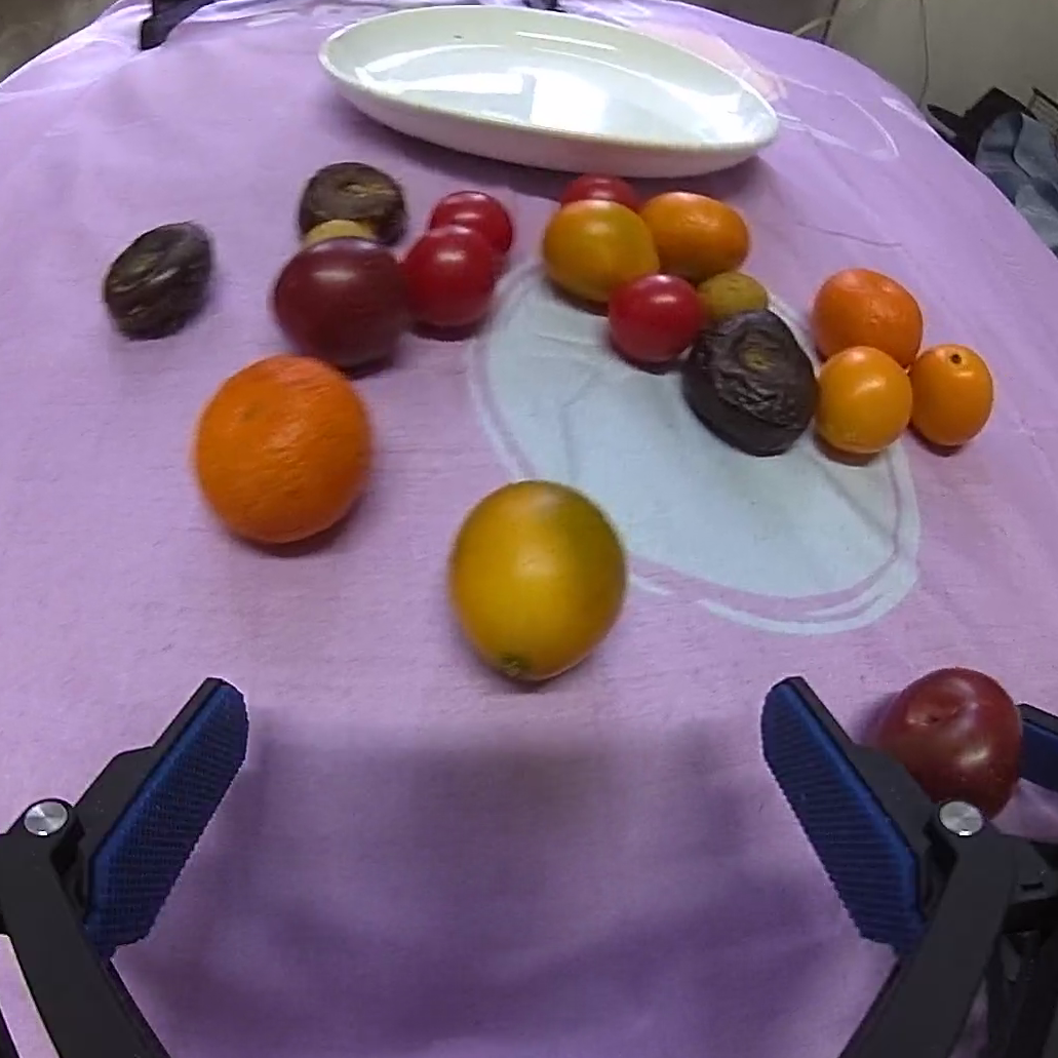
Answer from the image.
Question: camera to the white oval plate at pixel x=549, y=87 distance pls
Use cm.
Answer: approx. 31.7 cm

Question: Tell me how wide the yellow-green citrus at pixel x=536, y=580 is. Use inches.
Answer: approx. 1.5 in

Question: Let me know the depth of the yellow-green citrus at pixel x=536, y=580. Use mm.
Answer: approx. 118 mm

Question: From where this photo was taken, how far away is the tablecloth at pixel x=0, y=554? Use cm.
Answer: approx. 13.2 cm

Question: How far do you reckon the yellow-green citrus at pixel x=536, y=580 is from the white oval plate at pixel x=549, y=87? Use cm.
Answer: approx. 33.4 cm

